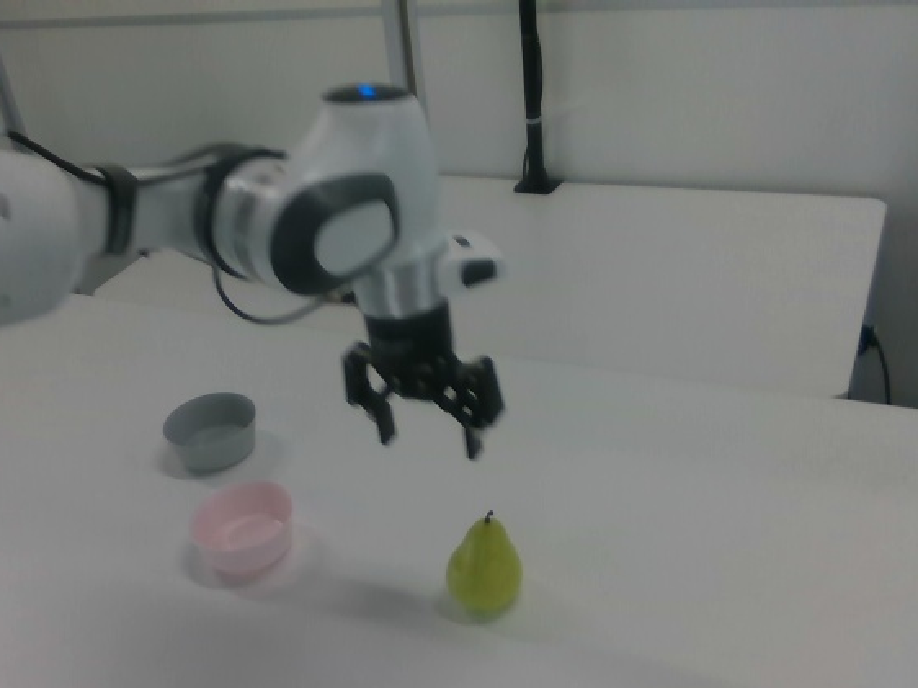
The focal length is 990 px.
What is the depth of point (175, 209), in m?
0.758
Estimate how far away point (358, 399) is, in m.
0.930
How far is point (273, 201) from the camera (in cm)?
69.5
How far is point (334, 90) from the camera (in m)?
0.737
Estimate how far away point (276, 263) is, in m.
0.703
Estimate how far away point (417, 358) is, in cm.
83.9
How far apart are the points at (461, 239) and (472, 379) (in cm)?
11.9
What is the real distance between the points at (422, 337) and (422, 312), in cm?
2.1
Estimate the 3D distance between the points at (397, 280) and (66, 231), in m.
0.288
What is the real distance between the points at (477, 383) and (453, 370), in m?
0.026
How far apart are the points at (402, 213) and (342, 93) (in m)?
0.099
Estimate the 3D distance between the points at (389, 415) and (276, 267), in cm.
27.9
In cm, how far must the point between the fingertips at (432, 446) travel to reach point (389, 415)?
5.1
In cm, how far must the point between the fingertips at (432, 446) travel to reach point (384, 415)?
5.4
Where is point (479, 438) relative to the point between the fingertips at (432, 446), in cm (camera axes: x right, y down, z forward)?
4.1, -1.0, -4.5
